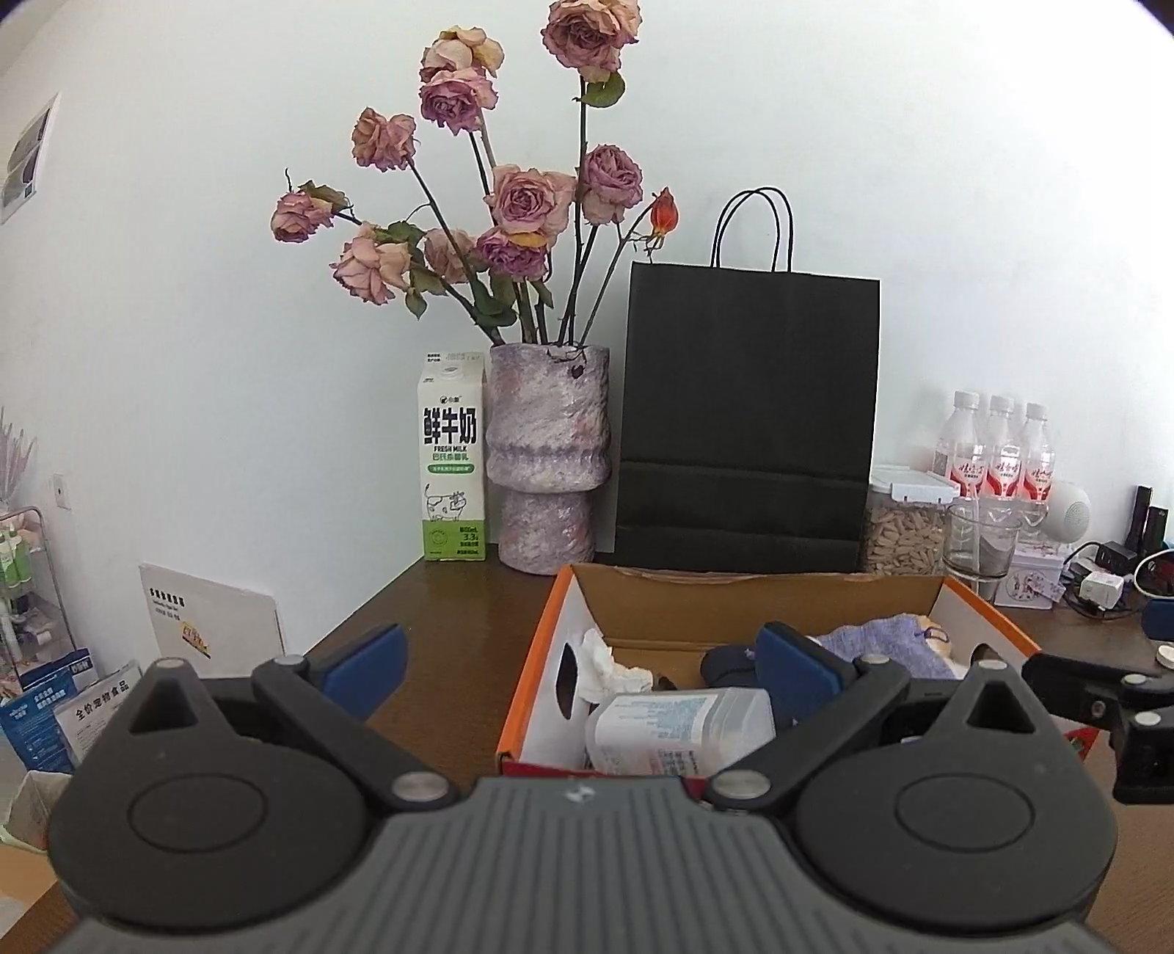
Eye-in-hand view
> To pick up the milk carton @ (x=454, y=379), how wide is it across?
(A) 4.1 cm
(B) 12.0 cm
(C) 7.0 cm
(C)
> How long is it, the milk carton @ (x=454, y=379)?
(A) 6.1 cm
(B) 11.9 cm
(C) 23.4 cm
(C)
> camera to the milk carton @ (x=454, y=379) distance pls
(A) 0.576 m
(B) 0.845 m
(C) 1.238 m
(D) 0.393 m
(A)
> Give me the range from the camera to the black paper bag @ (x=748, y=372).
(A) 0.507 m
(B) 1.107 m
(A)
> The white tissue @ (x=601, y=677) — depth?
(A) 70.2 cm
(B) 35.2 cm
(B)
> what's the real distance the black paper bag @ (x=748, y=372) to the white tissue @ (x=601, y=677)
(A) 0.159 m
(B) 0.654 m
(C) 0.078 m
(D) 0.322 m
(D)
